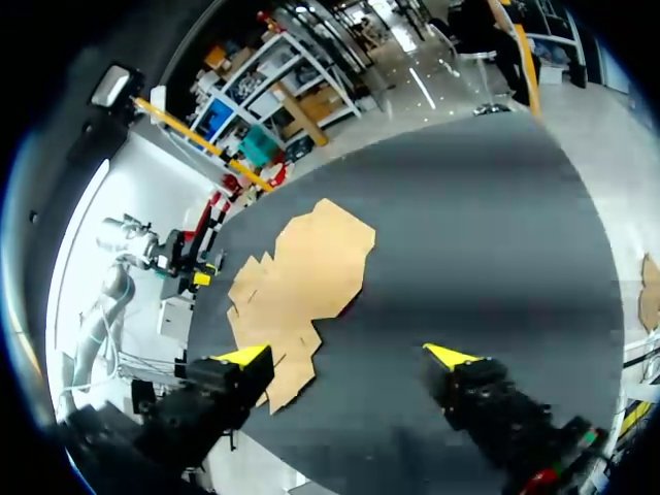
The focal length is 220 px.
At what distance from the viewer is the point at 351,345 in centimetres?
29.6

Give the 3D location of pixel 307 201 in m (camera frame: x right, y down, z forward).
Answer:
(-0.091, -0.154, 0.505)

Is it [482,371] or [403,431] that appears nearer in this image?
[482,371]

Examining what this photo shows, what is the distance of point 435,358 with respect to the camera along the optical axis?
89 millimetres

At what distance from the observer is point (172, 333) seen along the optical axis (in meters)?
2.027

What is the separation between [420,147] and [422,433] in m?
0.474

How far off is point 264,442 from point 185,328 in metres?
2.768

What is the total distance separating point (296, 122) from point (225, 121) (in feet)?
3.391

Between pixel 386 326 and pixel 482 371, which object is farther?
pixel 386 326

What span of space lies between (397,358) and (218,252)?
0.795 metres

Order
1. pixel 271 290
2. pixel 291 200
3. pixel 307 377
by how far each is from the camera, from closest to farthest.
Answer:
pixel 307 377
pixel 271 290
pixel 291 200

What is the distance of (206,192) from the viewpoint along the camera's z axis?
2.998m

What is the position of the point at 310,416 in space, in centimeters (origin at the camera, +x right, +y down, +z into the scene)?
(-5.5, 24.1, 28.0)

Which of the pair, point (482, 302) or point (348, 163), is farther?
point (348, 163)

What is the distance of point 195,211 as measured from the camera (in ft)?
4.178

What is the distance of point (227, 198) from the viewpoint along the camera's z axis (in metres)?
3.217

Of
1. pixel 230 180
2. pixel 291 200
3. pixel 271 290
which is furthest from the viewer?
pixel 230 180

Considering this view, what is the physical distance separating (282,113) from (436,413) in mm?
3251

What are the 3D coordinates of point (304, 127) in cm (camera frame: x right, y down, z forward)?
(-45.9, -156.2, 206.3)

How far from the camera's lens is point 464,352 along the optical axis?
0.207 metres

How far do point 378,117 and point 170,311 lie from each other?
3422 millimetres

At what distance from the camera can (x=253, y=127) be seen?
85.80 inches

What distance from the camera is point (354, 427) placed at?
0.781 feet
